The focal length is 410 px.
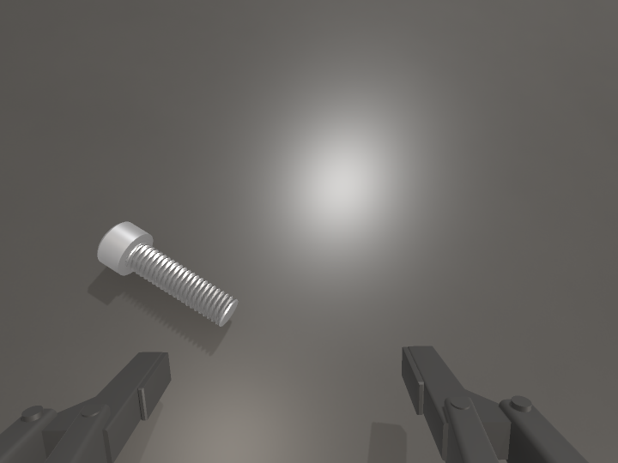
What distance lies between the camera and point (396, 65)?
23.6 cm

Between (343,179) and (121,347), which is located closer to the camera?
(121,347)

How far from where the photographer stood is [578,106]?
0.24 meters

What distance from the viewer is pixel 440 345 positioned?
0.545 feet

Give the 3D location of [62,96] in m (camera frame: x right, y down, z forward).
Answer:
(-0.119, -0.065, 0.199)

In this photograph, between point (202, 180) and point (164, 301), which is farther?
point (202, 180)

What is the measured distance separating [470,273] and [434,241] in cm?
2.1

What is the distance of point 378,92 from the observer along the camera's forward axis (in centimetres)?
22.5

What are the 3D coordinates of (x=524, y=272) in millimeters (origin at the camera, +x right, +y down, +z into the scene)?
(97, 18, 186)

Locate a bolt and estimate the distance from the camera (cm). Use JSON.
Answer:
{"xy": [163, 272], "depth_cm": 15.2}

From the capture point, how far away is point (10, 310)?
0.15 m

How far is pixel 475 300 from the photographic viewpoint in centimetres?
17.7

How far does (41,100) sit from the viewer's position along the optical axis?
19.6cm

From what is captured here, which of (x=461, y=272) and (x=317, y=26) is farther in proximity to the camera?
(x=317, y=26)

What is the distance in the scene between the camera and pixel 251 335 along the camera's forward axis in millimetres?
159

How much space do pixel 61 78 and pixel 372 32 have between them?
172 millimetres

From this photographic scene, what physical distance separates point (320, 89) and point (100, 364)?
165 mm

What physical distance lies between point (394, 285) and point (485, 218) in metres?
0.06
